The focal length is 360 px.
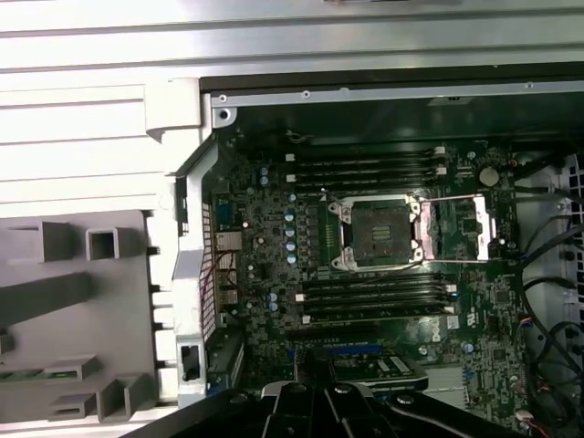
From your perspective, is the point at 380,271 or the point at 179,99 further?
the point at 380,271

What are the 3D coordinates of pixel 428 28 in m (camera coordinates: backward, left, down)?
(-0.386, -0.148, -0.211)

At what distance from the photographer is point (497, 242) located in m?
0.36

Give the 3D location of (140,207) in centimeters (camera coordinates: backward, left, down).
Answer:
(-37.9, 15.8, -1.7)

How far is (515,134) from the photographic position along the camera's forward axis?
36.3 cm

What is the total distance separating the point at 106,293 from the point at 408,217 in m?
0.32

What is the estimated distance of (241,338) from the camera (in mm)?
345

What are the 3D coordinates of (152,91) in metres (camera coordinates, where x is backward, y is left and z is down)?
(-0.215, 0.083, -0.079)

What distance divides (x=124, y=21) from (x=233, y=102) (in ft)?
0.87

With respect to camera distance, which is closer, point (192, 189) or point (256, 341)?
point (192, 189)

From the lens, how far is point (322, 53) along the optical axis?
38.5cm

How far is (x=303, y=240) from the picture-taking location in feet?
1.19

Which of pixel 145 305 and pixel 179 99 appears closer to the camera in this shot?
pixel 179 99

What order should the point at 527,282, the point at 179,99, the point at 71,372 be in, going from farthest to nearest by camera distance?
the point at 527,282 > the point at 71,372 > the point at 179,99

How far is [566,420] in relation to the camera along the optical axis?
0.35 metres

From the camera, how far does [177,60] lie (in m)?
0.38

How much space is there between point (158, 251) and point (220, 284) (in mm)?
86

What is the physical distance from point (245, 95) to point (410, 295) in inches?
9.95

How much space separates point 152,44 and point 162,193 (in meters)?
0.24

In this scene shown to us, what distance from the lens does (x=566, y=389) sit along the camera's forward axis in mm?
361

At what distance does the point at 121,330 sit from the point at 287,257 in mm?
189

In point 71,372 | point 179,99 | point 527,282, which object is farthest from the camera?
point 527,282

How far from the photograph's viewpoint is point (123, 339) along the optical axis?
1.216ft
